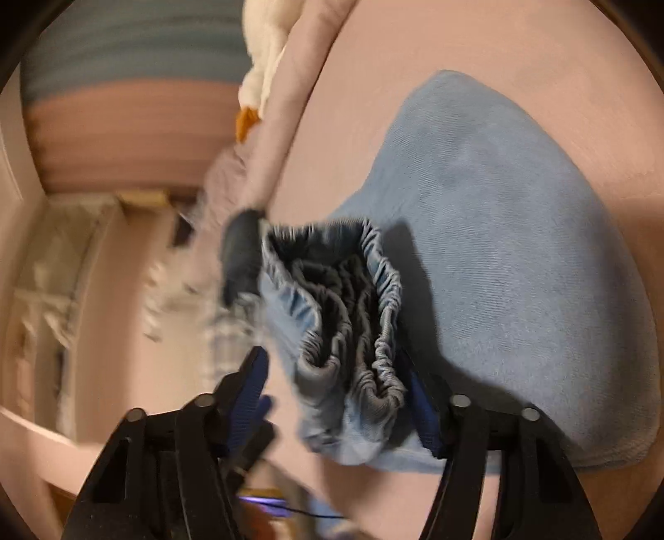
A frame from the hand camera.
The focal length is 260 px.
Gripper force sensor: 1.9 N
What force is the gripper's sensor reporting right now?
The gripper force sensor reads 1.9 N.
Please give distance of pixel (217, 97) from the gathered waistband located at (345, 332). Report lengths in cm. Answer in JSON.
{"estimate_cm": 128.7}
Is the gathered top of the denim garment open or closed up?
Open
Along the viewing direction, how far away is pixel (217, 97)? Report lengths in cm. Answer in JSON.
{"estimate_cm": 86.2}
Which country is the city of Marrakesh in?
Morocco
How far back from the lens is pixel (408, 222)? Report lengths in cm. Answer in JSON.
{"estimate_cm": 13.6}
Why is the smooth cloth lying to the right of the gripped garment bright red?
It isn't red; it's blue.
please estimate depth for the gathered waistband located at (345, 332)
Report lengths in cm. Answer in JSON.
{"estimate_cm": 10.5}
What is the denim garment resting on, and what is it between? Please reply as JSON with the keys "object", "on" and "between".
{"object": "denim garment", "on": "blue cloth", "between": "gripper fingers"}
